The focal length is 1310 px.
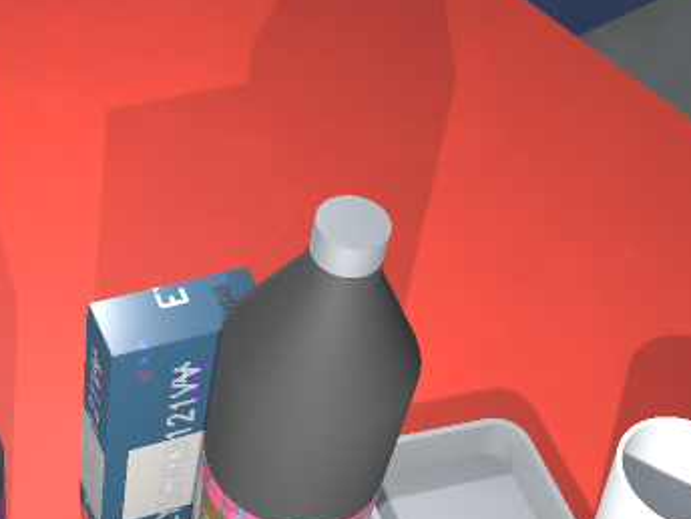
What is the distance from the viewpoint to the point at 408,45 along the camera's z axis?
1.125m

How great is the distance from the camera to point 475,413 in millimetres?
868

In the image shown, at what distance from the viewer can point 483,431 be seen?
82.3 cm

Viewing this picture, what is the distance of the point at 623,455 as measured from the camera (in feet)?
2.539

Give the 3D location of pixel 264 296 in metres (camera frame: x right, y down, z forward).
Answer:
(-0.034, 0.016, 0.553)

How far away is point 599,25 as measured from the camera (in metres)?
2.363

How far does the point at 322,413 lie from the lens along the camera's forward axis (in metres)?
0.545

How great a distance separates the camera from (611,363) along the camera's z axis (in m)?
0.919

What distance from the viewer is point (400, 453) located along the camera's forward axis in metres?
0.808
